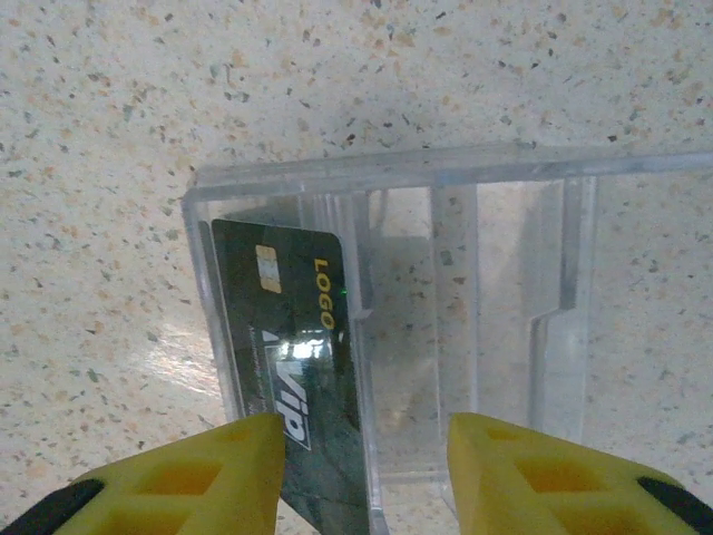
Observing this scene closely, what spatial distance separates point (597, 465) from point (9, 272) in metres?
0.16

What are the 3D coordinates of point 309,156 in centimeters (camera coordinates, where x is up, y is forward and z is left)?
(3.2, 12.1, 1.4)

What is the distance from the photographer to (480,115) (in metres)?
0.12

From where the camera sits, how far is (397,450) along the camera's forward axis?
14.7cm

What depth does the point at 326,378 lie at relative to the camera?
10.0 cm

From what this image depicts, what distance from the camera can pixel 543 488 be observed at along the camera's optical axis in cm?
7.2

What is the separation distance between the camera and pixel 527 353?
0.14 m

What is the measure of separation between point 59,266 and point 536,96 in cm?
14.8

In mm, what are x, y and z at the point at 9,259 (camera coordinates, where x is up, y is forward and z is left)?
(4, 134, 108)

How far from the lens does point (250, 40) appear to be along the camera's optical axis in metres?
0.11

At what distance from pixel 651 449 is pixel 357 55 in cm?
15.3

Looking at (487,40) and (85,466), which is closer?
(487,40)

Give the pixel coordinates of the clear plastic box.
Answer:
(446, 165)

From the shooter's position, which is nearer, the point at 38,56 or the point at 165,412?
the point at 38,56

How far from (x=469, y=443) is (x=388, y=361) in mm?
62

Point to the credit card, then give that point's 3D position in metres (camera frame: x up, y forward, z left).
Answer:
(292,334), at (-0.015, 0.101, 0.015)

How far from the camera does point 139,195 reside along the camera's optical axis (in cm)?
12.7

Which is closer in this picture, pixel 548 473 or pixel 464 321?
pixel 548 473

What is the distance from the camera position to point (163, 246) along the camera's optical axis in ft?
0.43
